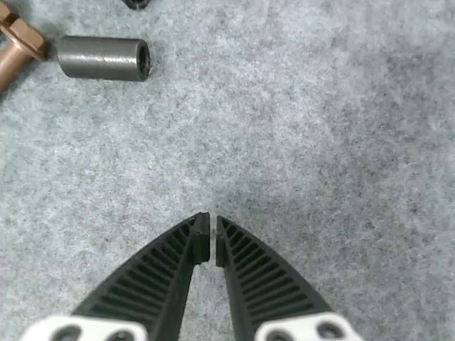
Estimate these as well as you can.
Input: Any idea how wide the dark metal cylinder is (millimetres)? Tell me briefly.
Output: 17 millimetres or so.
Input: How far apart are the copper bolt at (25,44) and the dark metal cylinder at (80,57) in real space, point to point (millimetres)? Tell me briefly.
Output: Roughly 25 millimetres in a straight line.
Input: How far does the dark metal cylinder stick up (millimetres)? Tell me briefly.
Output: I'd say 15 millimetres.
